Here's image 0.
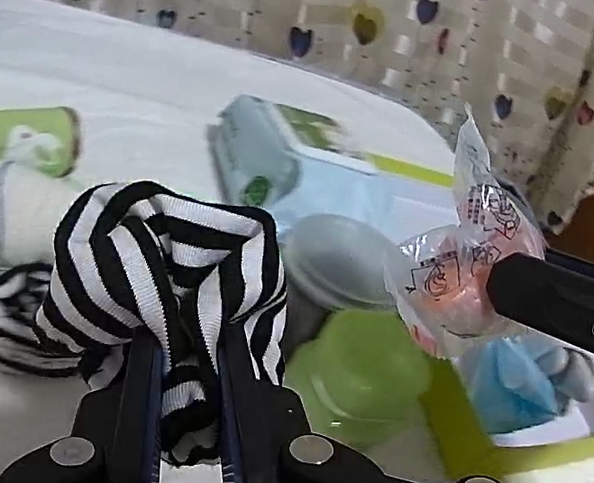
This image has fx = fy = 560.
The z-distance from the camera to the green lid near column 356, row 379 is 21.7 cm.
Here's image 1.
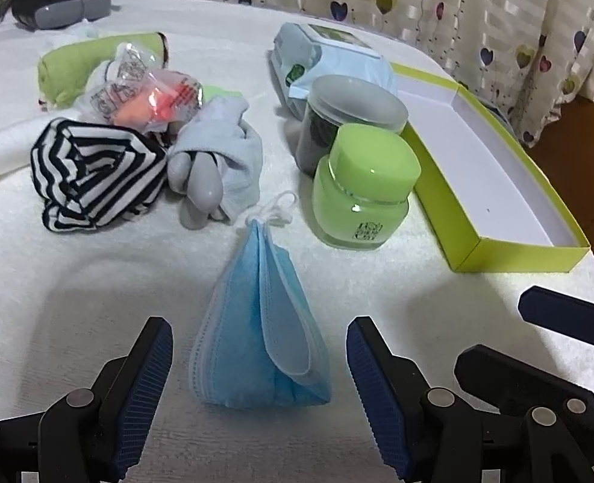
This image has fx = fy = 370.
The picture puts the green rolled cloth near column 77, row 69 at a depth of 22.0 cm.
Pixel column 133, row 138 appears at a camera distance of 17.4 cm.
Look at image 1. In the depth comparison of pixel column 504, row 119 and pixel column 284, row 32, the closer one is pixel column 284, row 32.
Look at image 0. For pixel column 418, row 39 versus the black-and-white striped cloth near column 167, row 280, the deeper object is pixel column 418, row 39.
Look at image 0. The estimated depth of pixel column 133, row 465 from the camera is 7.8 cm.
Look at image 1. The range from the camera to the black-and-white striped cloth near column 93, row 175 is 15.5 cm.
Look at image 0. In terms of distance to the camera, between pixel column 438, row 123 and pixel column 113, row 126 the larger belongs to pixel column 438, row 123.
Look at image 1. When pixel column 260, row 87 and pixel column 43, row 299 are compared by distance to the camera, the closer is pixel column 43, row 299.
